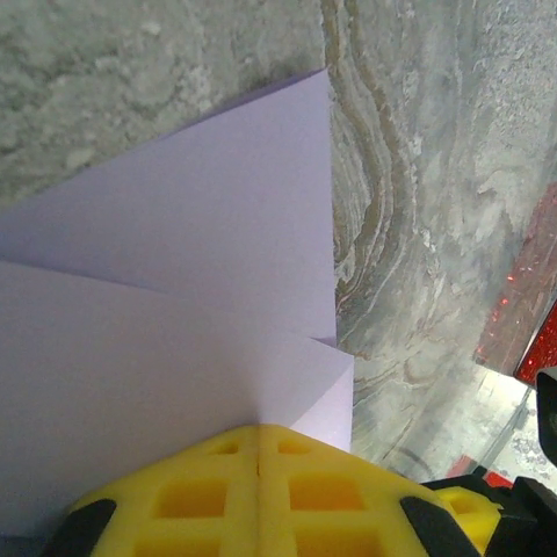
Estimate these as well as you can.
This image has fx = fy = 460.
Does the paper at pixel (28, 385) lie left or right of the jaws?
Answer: Left.
